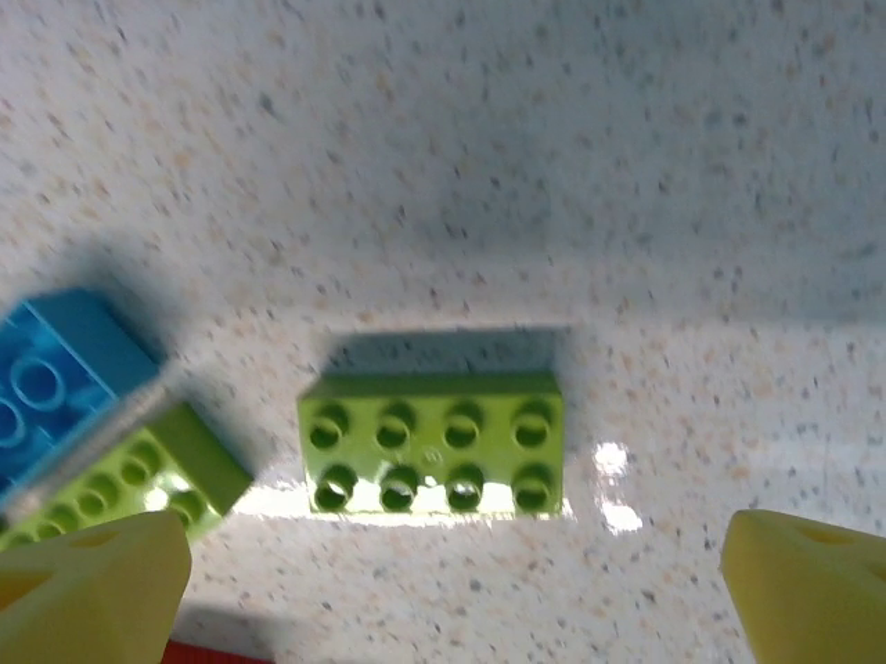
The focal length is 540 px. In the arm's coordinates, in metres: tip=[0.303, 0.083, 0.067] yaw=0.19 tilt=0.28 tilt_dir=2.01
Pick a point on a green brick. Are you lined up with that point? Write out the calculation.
Green brick: pixel (432, 446)
Spot straight below the gripper: (463, 454)
Gap right in the picture ≈ -0.007 m
Gap up in the picture ≈ 0.001 m
Picture right, in the arm's axes = (cos(yaw), sin(yaw)) = (cos(0.19), sin(0.19)) = (0.982, 0.189)
Picture up, in the arm's axes = (-sin(yaw), cos(yaw)) = (-0.189, 0.982)
Move = gap right * picture right + gap up * picture up = -0.007 * (0.982, 0.189) + 0.001 * (-0.189, 0.982) = (-0.007, 0.000) m
Target = tip + move = (0.303, 0.083) + (-0.007, 0.000) = (0.296, 0.083) m
Length of the move = sqrt((-0.007)^2 + 0.000^2) = 0.007 m
Lined up (within 0.02 m)? 0.007 < 0.02, so yes
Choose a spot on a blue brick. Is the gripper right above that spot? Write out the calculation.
Blue brick: pixel (56, 381)
Spot straight below the gripper: (463, 454)
Gap right in the picture ≈ -0.101 m
Gap up in the picture ≈ 0.016 m
Picture right, in the arm's axes = (cos(yaw), sin(yaw)) = (cos(0.19), sin(0.19)) = (0.982, 0.189)
Picture up, in the arm's axes = (-sin(yaw), cos(yaw)) = (-0.189, 0.982)
Move = gap right * picture right + gap up * picture up = -0.101 * (0.982, 0.189) + 0.016 * (-0.189, 0.982) = (-0.102, -0.003) m
Target = tip + move = (0.303, 0.083) + (-0.102, -0.003) = (0.201, 0.080) m
Length of the move = sqrt((-0.102)^2 + (-0.003)^2) = 0.102 m
Lined up (within 0.02 m)? 0.102 >= 0.02, so no
